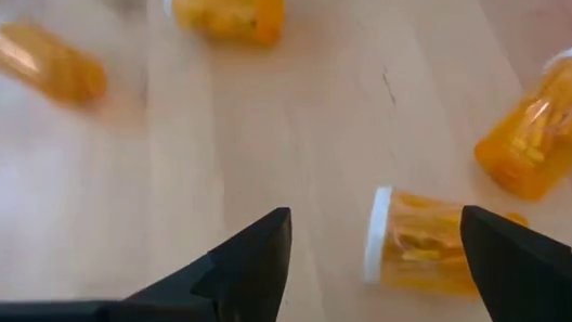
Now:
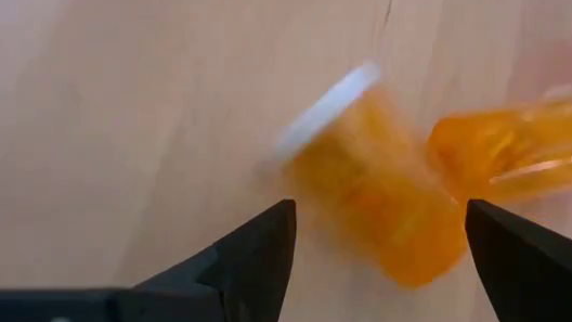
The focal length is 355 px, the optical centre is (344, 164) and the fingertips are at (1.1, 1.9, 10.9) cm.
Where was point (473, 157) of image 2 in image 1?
[517, 165]
